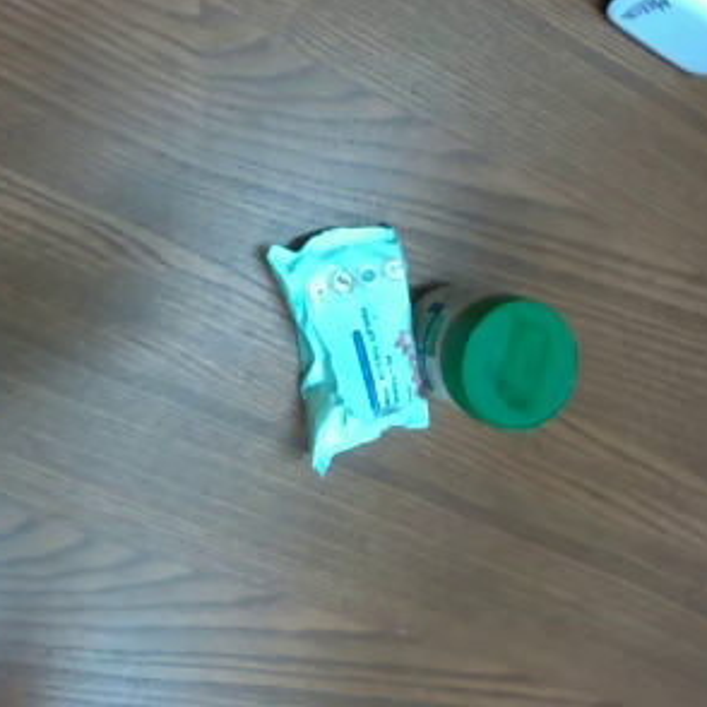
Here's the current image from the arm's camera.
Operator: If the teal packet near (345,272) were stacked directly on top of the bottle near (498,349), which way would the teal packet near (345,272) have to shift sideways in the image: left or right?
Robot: right
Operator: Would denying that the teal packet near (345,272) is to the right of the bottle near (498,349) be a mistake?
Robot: no
